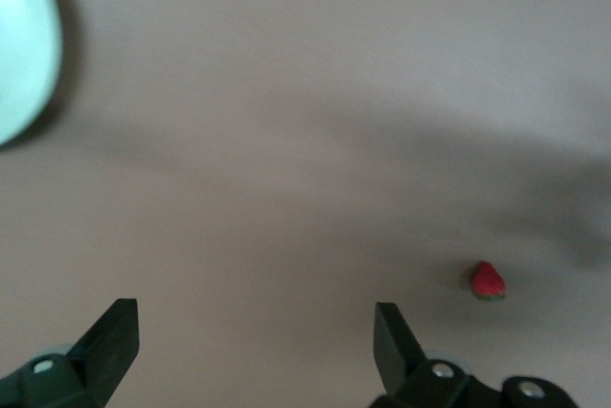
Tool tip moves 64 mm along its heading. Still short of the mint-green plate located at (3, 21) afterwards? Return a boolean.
true

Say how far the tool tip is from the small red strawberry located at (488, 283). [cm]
30.5 cm.

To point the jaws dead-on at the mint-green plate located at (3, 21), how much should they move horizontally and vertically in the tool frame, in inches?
To line the gripper up with the mint-green plate located at (3, 21) in its own frame, it should move 7.9 in to the left and 6.5 in up.

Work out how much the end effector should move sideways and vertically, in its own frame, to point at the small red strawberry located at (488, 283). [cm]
Shift 20.7 cm to the right and 6.3 cm down.

